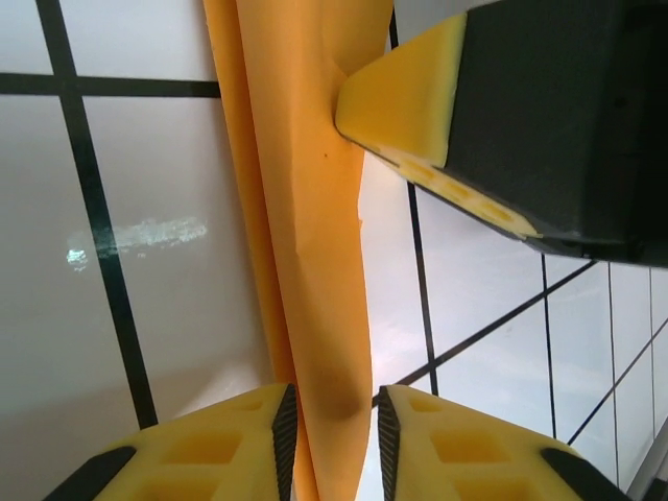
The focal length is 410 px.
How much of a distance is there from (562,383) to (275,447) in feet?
0.745

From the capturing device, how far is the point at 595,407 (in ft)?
0.902

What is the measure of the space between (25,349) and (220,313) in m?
0.040

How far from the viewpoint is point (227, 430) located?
7.1 centimetres

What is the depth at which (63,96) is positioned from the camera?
8.0 cm

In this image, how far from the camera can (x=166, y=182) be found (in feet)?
0.306

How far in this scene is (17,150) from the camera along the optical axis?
2.99 inches

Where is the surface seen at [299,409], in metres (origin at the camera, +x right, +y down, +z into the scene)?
(-0.009, 0.042, 0.110)

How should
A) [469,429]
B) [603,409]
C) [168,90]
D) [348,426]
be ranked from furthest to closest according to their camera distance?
[603,409] → [348,426] → [168,90] → [469,429]

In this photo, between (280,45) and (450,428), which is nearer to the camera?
(450,428)

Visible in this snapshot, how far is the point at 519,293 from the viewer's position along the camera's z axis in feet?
0.661

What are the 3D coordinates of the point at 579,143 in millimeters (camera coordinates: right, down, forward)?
(54, -24, 89)

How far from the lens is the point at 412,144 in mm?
98

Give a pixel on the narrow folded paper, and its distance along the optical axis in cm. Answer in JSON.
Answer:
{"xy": [303, 210], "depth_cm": 10.5}

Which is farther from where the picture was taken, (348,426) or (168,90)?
(348,426)

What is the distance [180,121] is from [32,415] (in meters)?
0.068

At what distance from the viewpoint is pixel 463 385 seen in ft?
0.567

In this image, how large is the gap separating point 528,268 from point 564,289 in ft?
0.155
